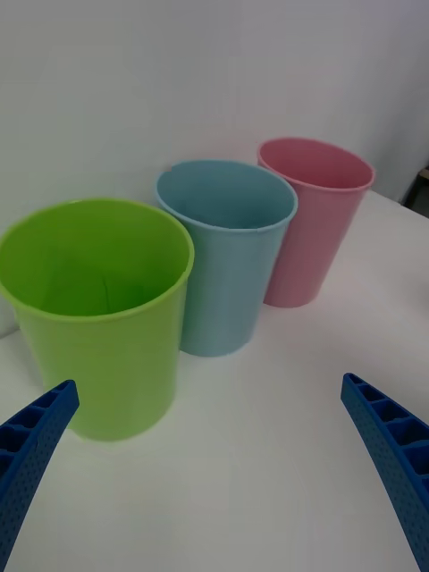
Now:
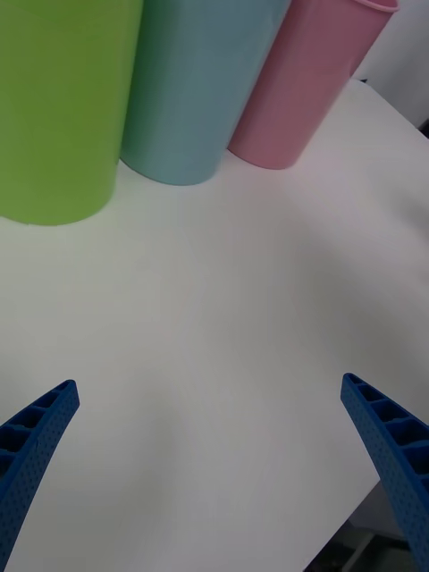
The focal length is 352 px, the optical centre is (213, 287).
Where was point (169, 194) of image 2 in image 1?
[225, 366]
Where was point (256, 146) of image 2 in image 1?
[284, 295]
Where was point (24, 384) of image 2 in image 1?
out of view
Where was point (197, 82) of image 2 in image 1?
[235, 291]
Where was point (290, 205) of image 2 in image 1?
[329, 338]
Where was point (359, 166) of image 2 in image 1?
[376, 270]
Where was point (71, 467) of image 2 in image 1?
out of view
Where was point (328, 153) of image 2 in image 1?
[345, 267]
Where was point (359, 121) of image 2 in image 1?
[361, 221]
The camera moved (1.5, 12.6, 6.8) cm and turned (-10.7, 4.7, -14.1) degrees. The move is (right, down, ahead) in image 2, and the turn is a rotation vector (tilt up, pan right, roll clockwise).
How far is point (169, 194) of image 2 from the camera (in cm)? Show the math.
Match in image 1: (225, 366)
Lens distortion: small
Corrected for the turn = (225, 366) rotated by (10.7, -4.7, 14.1) degrees = (185, 297)
Parallax in y = 297 - 194 = 103 px
Pixels from centre = 297 - 287 = 10 px
Depth = (focal length · move down - pixels from centre · move ahead) / parallax = (352 · 12.6 - 10 · 6.8) / 103 = (4435.2 - 68) / 103 = 4367.2 / 103 = 42.4 cm
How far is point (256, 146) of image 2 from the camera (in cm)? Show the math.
Match in image 1: (284, 295)
Lens distortion: small
Corrected for the turn = (284, 295) rotated by (10.7, -4.7, 14.1) degrees = (259, 243)
Parallax in y = 243 - 146 = 97 px
Pixels from centre = 243 - 287 = -44 px
Depth = (focal length · move down - pixels from centre · move ahead) / parallax = (352 · 12.6 - (-44) · 6.8) / 97 = (4435.2 - (-299.2)) / 97 = 4734.4 / 97 = 48.8 cm
